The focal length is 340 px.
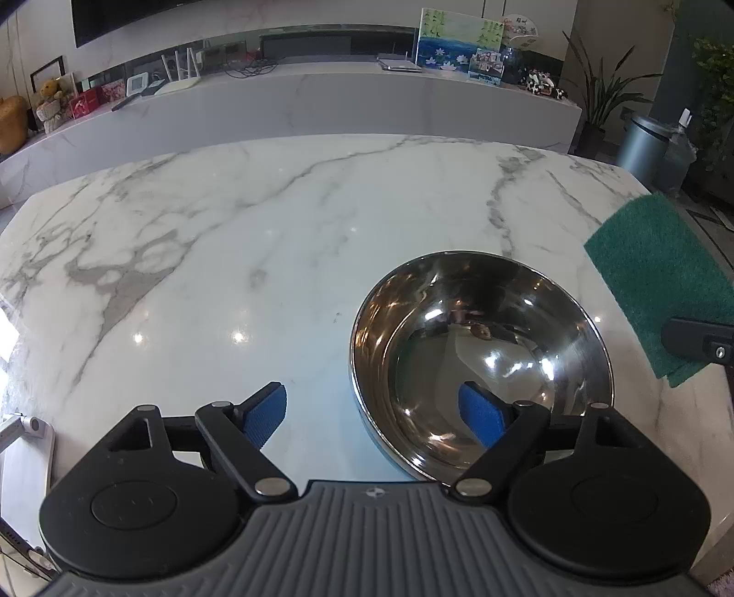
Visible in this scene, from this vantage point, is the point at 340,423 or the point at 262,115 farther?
the point at 262,115

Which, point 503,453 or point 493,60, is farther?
point 493,60

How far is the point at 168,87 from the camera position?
3.535ft

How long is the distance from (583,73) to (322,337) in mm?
2004

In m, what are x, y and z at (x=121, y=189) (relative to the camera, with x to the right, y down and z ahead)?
(-0.349, -0.161, 0.359)

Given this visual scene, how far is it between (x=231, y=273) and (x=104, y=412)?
0.15 metres

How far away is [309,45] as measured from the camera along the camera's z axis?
4.097 ft

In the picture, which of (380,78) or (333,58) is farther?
(333,58)

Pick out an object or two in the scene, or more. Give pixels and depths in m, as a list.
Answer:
- bin [642, 143]: 1.183 m
- shiny steel bowl [482, 349]: 0.186 m
- white marble table [230, 253]: 0.282 m

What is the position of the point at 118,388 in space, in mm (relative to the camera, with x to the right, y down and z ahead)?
(-185, 60, 192)

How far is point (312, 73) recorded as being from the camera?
111.6 centimetres

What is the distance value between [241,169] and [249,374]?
0.28 m

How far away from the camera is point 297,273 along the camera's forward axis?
270 mm

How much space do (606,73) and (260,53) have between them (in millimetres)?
1751

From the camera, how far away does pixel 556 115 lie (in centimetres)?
126.6

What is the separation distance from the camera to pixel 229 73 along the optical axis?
1.16m

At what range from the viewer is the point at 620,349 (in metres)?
0.24

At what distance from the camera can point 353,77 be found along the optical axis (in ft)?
3.73
